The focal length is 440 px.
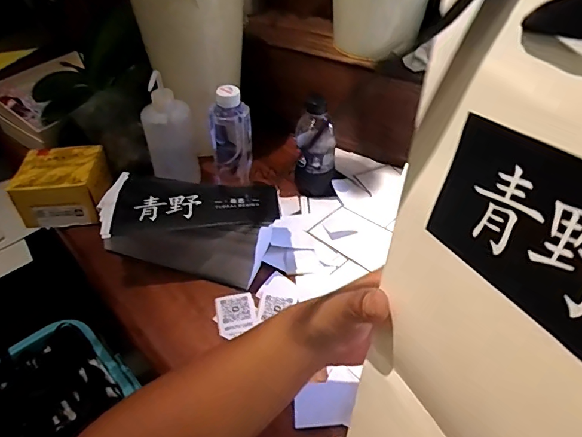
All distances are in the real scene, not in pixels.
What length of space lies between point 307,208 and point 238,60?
0.901 ft

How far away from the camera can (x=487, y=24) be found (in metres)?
0.223

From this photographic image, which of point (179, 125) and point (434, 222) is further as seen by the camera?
point (179, 125)

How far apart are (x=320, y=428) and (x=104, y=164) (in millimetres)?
462

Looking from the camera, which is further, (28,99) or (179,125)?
(28,99)

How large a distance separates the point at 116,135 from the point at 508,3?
59.5 centimetres

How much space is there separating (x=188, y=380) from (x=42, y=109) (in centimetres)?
62.4

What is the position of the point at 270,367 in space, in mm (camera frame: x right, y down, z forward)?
(-17, 123, 375)

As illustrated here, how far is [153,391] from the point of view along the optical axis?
0.384 m

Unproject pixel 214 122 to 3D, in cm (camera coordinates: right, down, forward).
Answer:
(-10.9, -13.5, 61.5)

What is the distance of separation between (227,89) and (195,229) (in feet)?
0.642

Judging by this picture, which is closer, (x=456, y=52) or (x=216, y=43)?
(x=456, y=52)

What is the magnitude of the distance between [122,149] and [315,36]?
37.6 cm

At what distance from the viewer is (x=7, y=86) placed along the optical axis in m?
0.801

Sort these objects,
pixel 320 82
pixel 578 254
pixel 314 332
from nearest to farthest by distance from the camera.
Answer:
pixel 578 254 → pixel 314 332 → pixel 320 82

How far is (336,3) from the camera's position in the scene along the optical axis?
678mm

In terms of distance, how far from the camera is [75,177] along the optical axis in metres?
0.607

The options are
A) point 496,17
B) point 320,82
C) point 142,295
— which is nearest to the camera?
point 496,17

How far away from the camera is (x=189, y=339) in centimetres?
52.1

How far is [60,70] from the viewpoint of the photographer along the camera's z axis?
707mm

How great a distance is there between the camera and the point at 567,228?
18.5 centimetres

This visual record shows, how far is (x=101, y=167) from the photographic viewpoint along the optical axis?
63.7 cm

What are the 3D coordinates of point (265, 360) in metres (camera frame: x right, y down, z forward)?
(-0.022, 0.118, 0.377)
